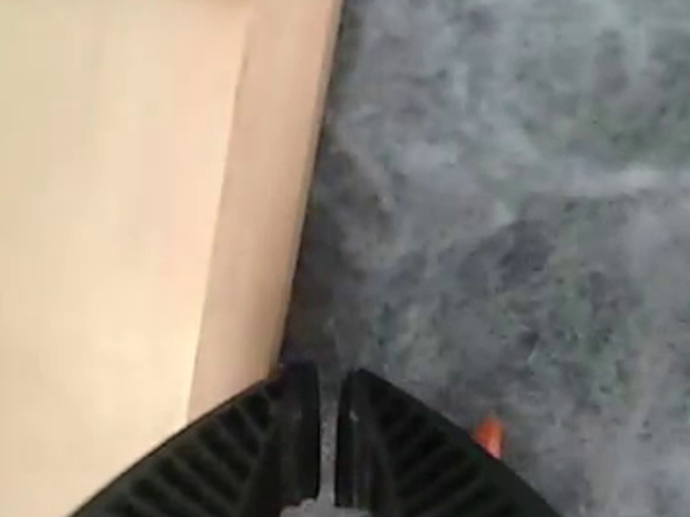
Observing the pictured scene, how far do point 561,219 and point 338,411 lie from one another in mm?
40

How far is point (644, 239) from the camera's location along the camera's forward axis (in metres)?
0.115

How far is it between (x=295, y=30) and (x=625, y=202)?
48 millimetres

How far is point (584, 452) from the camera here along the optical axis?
0.407ft

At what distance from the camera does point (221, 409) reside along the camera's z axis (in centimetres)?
10.9

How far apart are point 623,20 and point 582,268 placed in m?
0.032

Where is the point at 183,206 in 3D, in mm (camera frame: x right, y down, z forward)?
(-21, -7, 116)

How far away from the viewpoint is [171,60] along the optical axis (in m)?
0.111

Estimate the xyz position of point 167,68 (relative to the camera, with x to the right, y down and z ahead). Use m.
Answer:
(-0.022, -0.024, 0.112)

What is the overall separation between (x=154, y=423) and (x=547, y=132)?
0.224 feet

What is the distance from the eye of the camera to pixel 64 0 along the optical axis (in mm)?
111

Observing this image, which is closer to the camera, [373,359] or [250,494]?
[250,494]

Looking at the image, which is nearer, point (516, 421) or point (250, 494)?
point (250, 494)

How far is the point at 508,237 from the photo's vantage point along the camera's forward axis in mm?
117

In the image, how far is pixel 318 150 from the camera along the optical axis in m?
0.116

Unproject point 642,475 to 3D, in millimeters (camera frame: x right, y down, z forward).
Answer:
(43, 31, 124)

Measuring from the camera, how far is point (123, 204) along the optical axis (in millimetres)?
117

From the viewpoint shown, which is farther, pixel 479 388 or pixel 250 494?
pixel 479 388

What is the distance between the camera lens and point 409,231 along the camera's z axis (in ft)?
0.386

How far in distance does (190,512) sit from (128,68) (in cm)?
5.5
